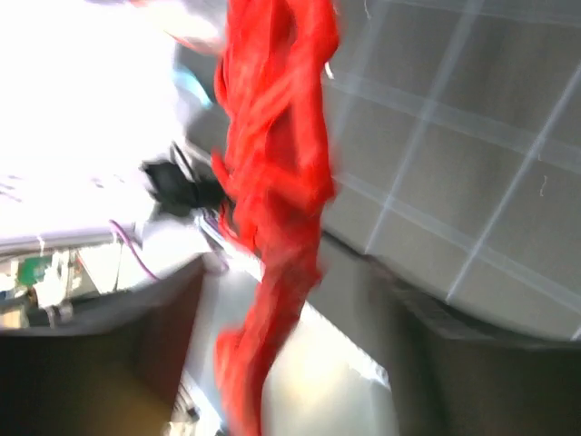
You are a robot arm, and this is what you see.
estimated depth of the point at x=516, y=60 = 12.5 inches.
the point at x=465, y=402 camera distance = 2.4 inches.
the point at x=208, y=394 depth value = 28.4 inches.
